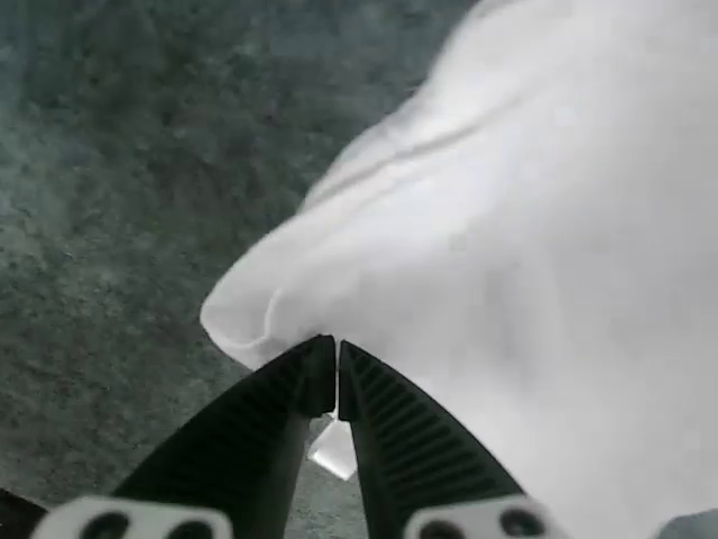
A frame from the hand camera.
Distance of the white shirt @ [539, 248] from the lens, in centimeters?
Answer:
13.9 cm
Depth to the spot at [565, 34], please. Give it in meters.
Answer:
0.112 m
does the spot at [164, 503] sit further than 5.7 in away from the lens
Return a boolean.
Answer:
false
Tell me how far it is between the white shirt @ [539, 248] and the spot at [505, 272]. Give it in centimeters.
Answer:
1.1 cm
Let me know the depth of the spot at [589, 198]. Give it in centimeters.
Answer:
13.3 cm
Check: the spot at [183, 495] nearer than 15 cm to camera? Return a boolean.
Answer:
true
